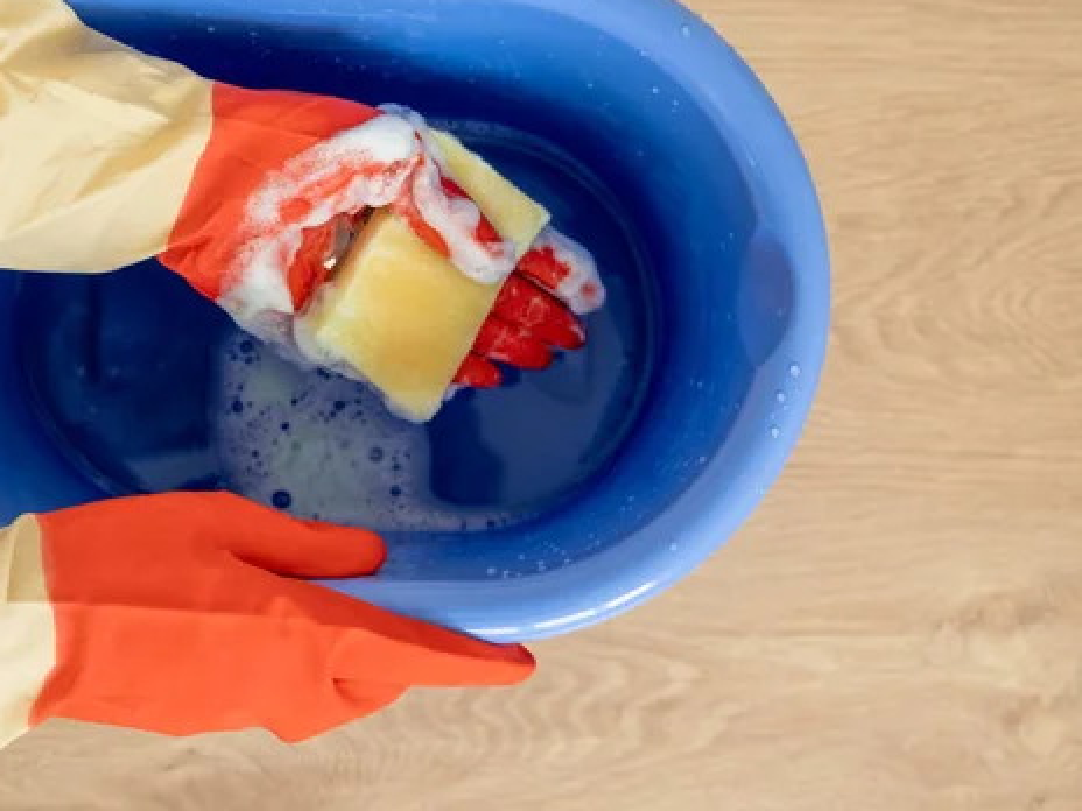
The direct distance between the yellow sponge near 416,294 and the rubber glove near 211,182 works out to 10.3 centimeters.
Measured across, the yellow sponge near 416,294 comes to 6.3 centimeters.
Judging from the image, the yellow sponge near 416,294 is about 10.0 centimeters long.
